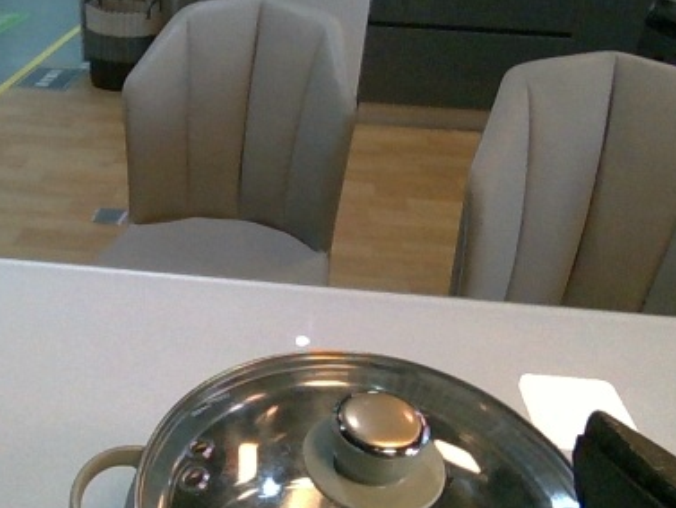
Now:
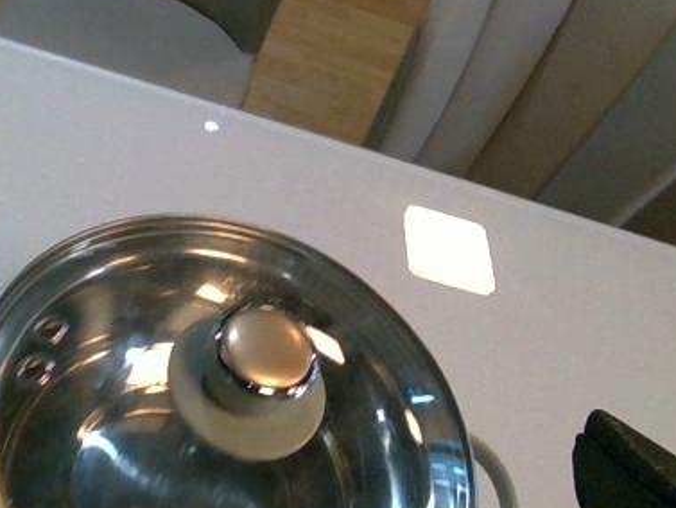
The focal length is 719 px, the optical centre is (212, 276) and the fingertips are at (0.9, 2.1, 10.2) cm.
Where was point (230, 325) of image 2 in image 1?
[346, 407]
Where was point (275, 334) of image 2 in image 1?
[386, 408]
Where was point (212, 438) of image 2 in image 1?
[354, 506]
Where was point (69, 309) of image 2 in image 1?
[214, 441]
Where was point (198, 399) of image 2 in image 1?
[334, 477]
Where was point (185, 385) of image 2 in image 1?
[321, 468]
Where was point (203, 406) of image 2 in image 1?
[340, 482]
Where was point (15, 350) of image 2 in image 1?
[177, 467]
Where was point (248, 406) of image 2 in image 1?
[377, 476]
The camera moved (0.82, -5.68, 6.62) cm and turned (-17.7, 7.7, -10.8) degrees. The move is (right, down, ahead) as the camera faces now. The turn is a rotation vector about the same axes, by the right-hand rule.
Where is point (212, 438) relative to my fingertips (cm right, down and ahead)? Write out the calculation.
In image 1: (354, 506)
Lens distortion: small
Corrected for the turn = (354, 506) rotated by (17.7, -7.7, 10.8) degrees = (229, 288)
Parallax in y = 288 - 438 = -150 px
Pixels from centre = 288 - 276 = 12 px
Depth = (focal length * move down - pixels from centre * move ahead) / parallax = (719 * (-5.68) - 12 * 6.62) / (-150) = (-4083.92 - 79.44) / (-150) = -4163.36 / (-150) = 27.8 cm
Right of the camera = (x - centre x) * depth / focal length = (212 - 212) * 27.8 / 719 = 0.0 cm
Down from the camera = (y - centre y) * depth / focal length = (438 - 276) * 27.8 / 719 = 6.3 cm
Offset = (right, down, depth) - fingertips = (0.0, 6.3, 27.8) - (0.9, 2.1, 10.2) = (-0.9, 4.2, 17.6) cm
Would closing now pinch that exact spot? no
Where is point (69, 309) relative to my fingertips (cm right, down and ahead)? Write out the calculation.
In image 1: (214, 441)
Lens distortion: small
Corrected for the turn = (214, 441) rotated by (17.7, -7.7, 10.8) degrees = (108, 206)
Parallax in y = 206 - 309 = -103 px
Pixels from centre = 206 - 276 = -70 px
Depth = (focal length * move down - pixels from centre * move ahead) / parallax = (719 * (-5.68) - (-70) * 6.62) / (-103) = (-4083.92 - (-463.4)) / (-103) = -3620.52 / (-103) = 35.2 cm
Right of the camera = (x - centre x) * depth / focal length = (69 - 212) * 35.2 / 719 = -7.0 cm
Down from the camera = (y - centre y) * depth / focal length = (309 - 276) * 35.2 / 719 = 1.6 cm
Offset = (right, down, depth) - fingertips = (-7.0, 1.6, 35.2) - (0.9, 2.1, 10.2) = (-7.9, -0.5, 25.0) cm
Would closing now pinch that exact spot? no
